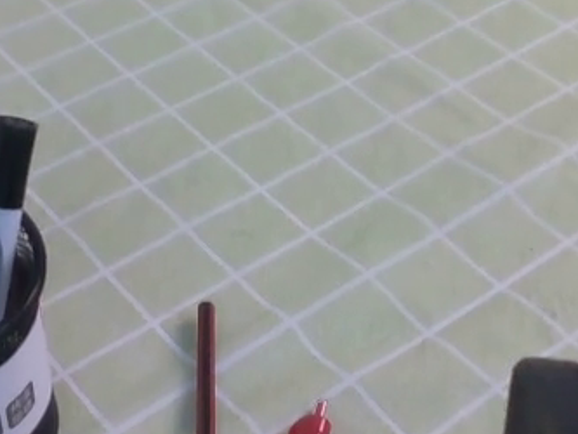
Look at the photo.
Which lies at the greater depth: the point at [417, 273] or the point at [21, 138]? point at [417, 273]
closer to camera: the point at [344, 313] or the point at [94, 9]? point at [344, 313]
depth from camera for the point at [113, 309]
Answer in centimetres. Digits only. 47.2
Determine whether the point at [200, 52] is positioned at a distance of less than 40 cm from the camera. Nope.
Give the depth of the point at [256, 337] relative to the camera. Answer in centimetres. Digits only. 46.6
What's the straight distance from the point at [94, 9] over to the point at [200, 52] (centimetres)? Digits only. 7.7
